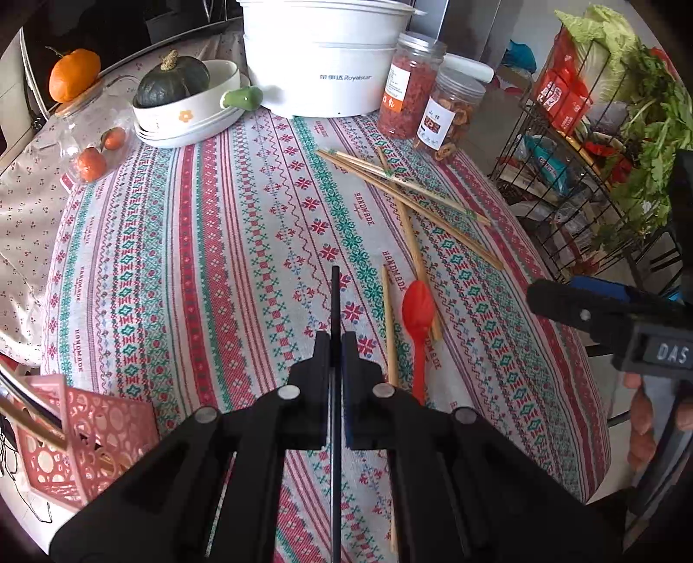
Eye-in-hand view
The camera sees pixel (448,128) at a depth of 0.253 meters.
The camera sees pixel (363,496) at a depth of 0.138 meters.
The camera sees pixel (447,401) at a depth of 0.176 meters.
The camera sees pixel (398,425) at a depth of 0.066 meters.
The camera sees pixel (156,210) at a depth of 0.231 meters.
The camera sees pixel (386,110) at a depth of 0.294 meters.
